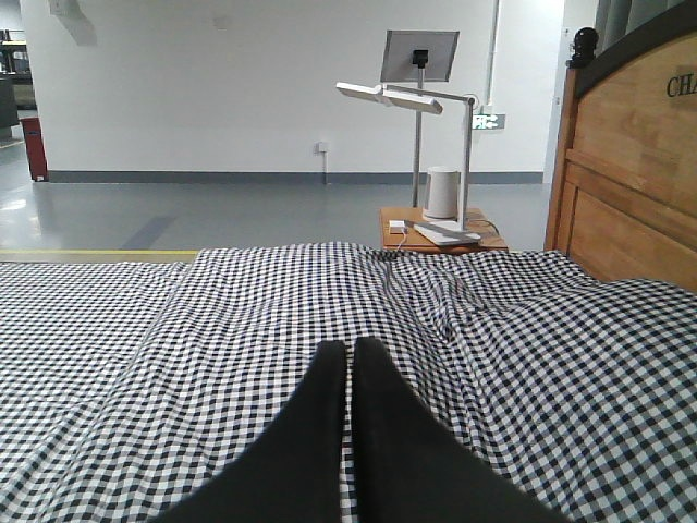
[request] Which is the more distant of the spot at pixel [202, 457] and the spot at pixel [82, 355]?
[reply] The spot at pixel [82, 355]
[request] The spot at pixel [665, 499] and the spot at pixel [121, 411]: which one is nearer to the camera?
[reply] The spot at pixel [665, 499]
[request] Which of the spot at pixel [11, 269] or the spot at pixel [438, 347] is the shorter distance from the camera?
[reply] The spot at pixel [438, 347]
